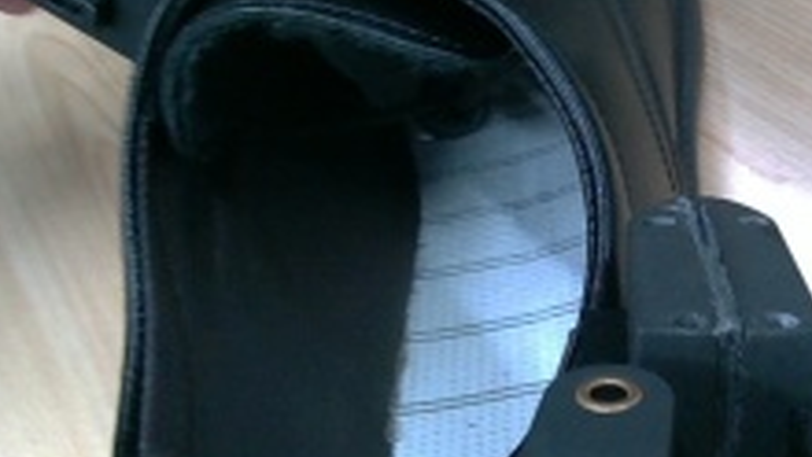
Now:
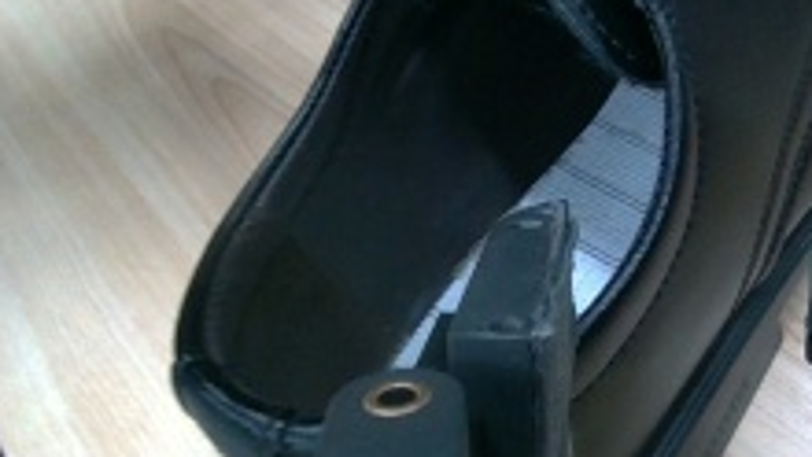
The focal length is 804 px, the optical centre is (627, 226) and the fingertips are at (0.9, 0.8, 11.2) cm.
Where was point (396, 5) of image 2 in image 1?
[171, 175]
